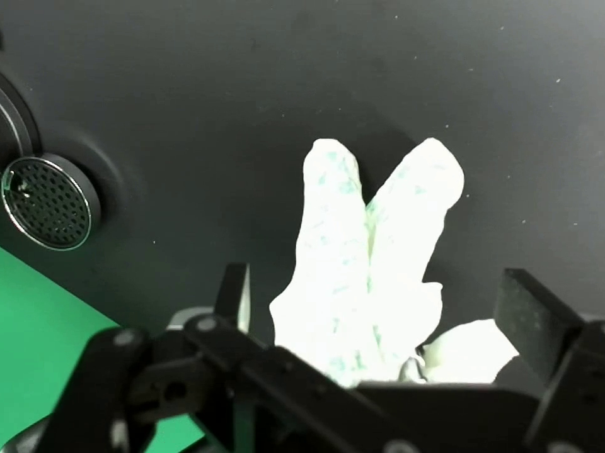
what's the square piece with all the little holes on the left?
it's actually round, and it looks like a drain or strainer cover with a shiny rim.
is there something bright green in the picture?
yes, there's a bright green area in the lower left corner.
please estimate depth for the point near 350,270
251 mm
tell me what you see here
a crumpled white thing with faint greenish marks, maybe paper or cloth, lies on a dark surface near the black gripper at the bottom. on the left there's a round, perforated drain-like piece with a shiny rim, and a flat green area fills the lower left corner.
